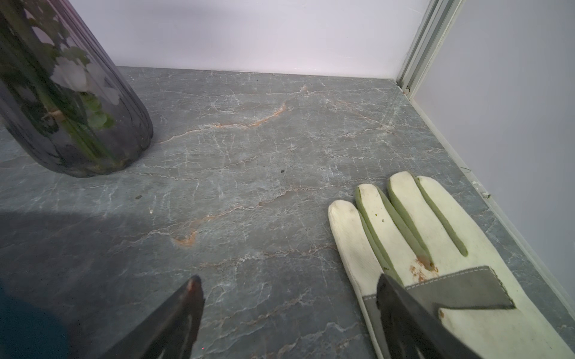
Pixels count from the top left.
Straight-line range from the fingertips to the vase @ (x=75, y=115): 0.217 m.
